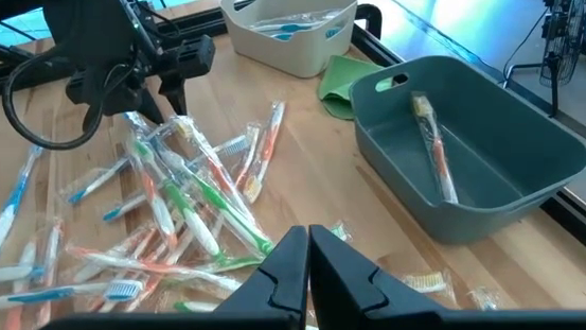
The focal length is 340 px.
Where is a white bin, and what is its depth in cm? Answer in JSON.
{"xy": [299, 55], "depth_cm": 49.8}
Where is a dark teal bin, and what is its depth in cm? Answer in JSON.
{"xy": [516, 157], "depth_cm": 35.2}
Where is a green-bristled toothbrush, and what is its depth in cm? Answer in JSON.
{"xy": [193, 221], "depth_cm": 33.8}
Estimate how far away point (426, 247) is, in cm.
33.0
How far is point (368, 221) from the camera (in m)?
0.355
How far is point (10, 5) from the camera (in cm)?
73.2
